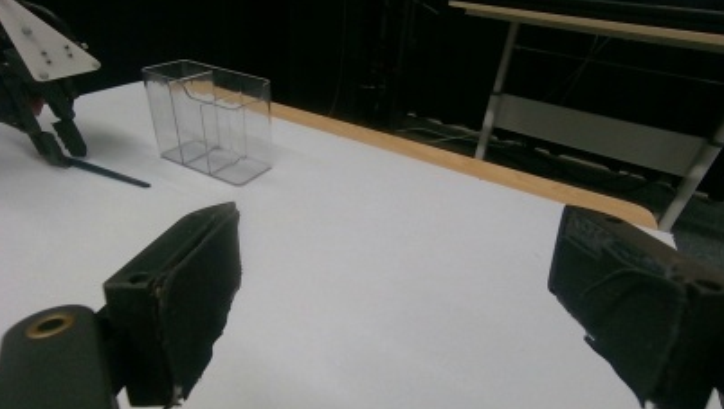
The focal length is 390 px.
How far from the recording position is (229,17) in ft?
4.924

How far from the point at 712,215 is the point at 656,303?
2234 mm

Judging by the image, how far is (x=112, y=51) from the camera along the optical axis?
122.1 centimetres

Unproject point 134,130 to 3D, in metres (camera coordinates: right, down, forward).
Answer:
(-0.300, -0.097, 0.508)

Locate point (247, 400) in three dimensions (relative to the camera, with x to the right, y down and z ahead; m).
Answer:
(-0.066, 0.113, 0.222)

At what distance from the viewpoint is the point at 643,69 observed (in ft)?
5.345

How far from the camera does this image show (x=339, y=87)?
162.0 cm

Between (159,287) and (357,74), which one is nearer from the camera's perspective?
(159,287)

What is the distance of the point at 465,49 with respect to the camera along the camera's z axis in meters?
1.957

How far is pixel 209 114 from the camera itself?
381 mm

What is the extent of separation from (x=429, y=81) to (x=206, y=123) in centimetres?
187.4

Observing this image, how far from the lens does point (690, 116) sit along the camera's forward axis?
5.392 ft

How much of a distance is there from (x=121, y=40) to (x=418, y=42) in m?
1.333

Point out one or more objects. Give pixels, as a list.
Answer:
- clear box (209, 118)

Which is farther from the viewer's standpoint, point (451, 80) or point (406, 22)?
point (451, 80)

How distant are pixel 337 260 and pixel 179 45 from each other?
1.416 metres

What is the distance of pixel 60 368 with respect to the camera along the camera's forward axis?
50mm

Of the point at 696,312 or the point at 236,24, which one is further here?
the point at 236,24
